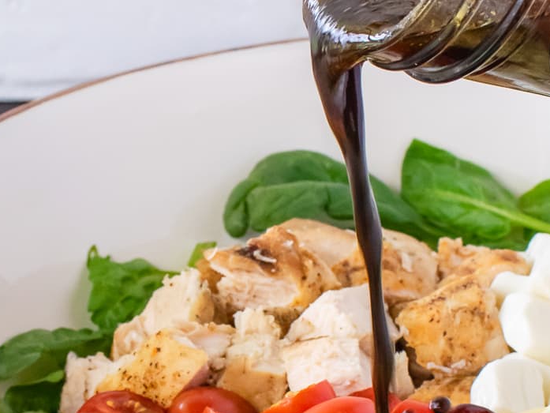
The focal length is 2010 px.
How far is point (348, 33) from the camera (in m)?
0.47
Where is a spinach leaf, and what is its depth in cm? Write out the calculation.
Pixel: (312, 197)
Opposite edges: (233, 191), (437, 234)
Size in pixels = sqrt((437 - 233)^2 + (234 - 191)^2) = 208 px
Actual size: about 6.6 cm
Depth = focal length * actual size / size in pixels = 2010 * 6.6 / 208 = 63.8 cm
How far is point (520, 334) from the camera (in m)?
0.57
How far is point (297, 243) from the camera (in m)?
0.60
